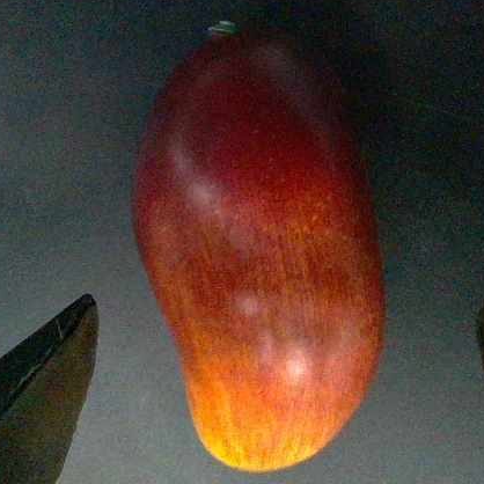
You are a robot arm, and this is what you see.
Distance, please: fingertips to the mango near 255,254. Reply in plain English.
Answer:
Distance from the claw tips to the mango near 255,254 is estimated at 1.5 cm.
